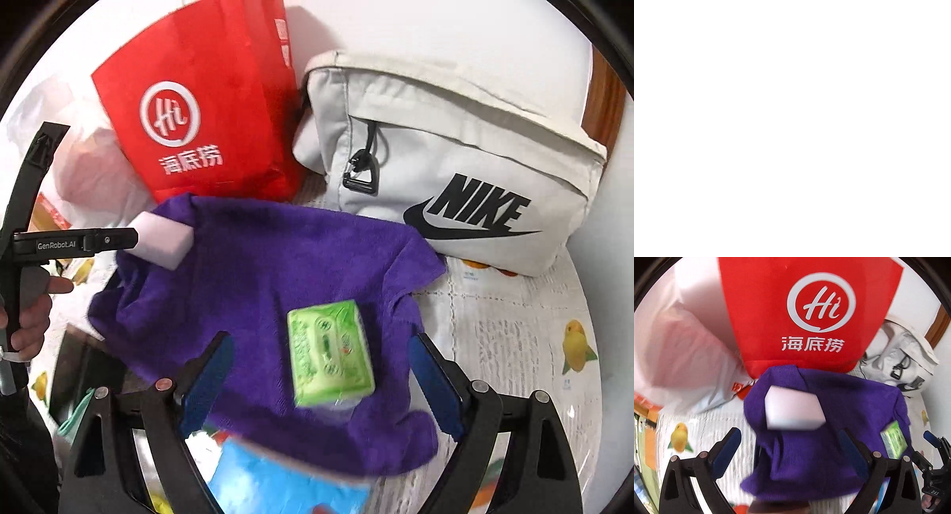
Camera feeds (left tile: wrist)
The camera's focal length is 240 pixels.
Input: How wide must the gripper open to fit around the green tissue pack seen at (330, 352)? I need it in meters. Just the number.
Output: 0.055
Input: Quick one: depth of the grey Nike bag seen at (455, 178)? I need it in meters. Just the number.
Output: 0.163
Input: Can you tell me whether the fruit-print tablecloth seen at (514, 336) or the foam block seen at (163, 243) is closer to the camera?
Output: fruit-print tablecloth
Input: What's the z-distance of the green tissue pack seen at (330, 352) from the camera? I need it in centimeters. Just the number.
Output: 16.2
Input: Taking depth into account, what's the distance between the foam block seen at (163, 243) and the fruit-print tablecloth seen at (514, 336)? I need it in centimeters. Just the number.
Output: 37.8
